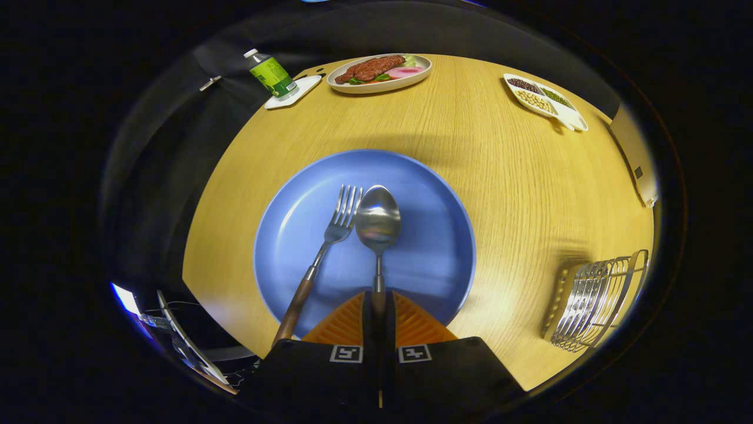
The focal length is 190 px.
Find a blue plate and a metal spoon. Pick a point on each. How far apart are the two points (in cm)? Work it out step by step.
Blue plate: at (430, 259), depth ≈ 15.2 cm
Metal spoon: at (377, 217), depth ≈ 16.2 cm
Offset in the image plane ≈ 5.9 cm
Depth offset = 16.2 - 15.2 = 1.0 cm
Straight-line distance = √(offset in the image plane² + depth offset²) = √(5.9² + 1.0²) = 6.0 cm
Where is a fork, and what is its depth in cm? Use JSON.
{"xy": [343, 217], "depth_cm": 18.1}
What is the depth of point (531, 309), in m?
0.117
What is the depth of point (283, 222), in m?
0.191
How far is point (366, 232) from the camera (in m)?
0.162
